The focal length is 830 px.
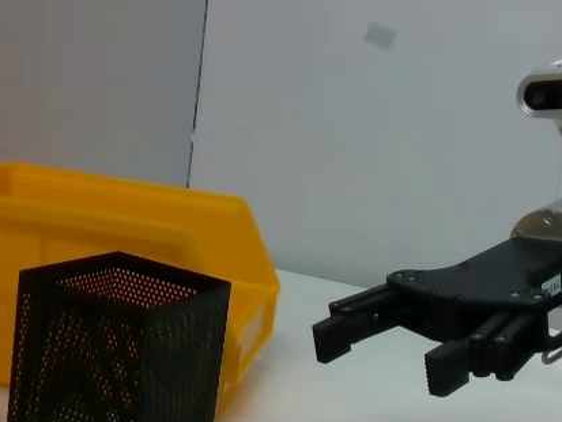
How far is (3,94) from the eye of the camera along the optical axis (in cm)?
64.7

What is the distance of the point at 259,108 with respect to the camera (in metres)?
0.933

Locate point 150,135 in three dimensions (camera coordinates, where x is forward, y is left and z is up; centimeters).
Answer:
(87.1, 13.7, 7.9)

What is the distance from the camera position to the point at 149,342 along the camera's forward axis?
0.348 meters

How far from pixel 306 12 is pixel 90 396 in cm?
62.8

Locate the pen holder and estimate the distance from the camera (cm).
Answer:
[109, 410], 35.6 cm

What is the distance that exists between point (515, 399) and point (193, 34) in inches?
20.82

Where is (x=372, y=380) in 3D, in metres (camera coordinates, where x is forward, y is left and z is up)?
(0.614, -0.068, -0.126)

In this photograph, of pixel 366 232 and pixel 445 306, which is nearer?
pixel 445 306

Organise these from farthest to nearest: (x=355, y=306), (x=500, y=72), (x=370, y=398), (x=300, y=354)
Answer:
(x=500, y=72) > (x=300, y=354) > (x=370, y=398) > (x=355, y=306)

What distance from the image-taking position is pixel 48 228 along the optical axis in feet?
1.578

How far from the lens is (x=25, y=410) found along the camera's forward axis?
0.376 meters

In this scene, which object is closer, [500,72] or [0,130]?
[0,130]

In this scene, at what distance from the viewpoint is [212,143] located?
955 millimetres

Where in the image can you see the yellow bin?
(51, 253)

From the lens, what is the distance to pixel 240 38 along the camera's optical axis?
92.9 cm

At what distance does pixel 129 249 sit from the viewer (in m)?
0.474

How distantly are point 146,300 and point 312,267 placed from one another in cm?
52.2

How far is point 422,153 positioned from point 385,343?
25.7 cm
